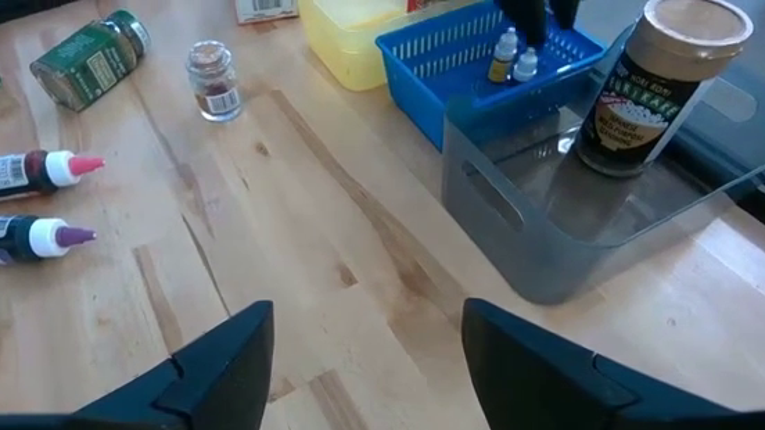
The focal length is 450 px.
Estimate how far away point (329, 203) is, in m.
0.351
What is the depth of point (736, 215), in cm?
32.2
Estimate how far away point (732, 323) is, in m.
0.278
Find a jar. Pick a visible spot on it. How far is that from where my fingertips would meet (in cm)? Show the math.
Where the fingertips would meet: at (378, 323), depth ≈ 10.9 cm
Jar: at (209, 60), depth ≈ 37.2 cm
Ahead = object depth - fingertip depth = 37.2 - 10.9 = 26.3 cm
Right of the fingertips ≈ -11.4 cm
Down from the fingertips ≈ -17.3 cm
Distance = √(ahead² + right² + down²) = √(26.3² + (-11.4)² + (-17.3)²) = 33.5 cm
